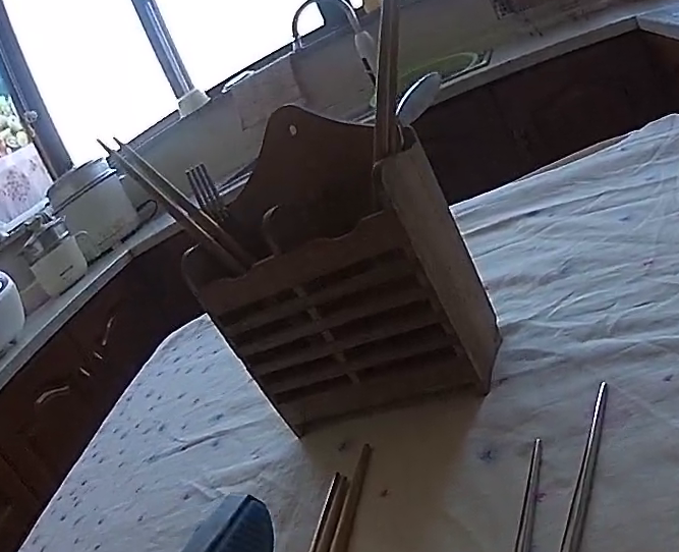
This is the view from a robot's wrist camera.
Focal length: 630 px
Between the point at (178, 299) and the point at (386, 141), the one more in the foreground is the point at (386, 141).
The distance between the camera and the point at (72, 501) comes out to 0.52 m.
The camera is separated from the point at (93, 330) by 1.51 m.
